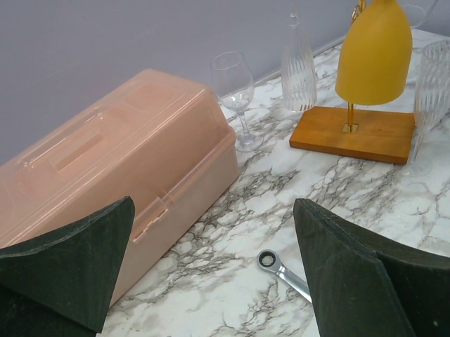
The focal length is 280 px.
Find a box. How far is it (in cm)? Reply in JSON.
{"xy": [153, 143], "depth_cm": 38.1}
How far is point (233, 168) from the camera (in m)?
0.523
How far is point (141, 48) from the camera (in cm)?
61.0
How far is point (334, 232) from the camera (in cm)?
9.5
